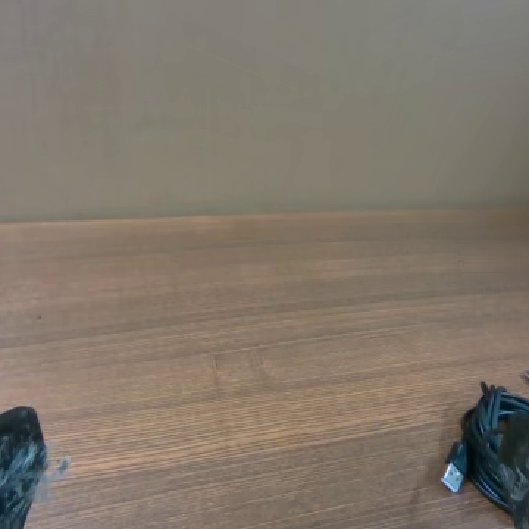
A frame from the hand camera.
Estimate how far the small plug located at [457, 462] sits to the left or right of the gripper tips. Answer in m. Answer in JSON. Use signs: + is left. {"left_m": -0.12}
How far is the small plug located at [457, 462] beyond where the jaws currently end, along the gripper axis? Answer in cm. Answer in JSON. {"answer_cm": 15}
